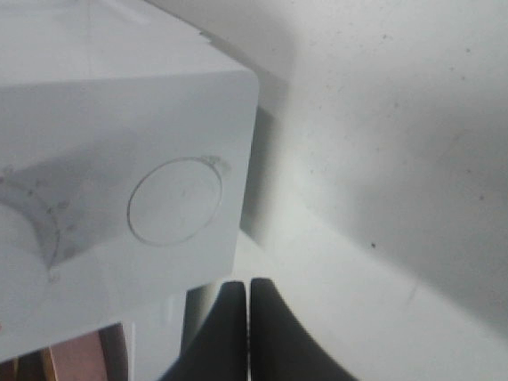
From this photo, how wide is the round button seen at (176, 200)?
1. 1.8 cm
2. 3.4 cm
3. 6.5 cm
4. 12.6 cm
2
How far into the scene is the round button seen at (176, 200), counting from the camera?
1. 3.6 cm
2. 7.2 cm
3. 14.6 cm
3
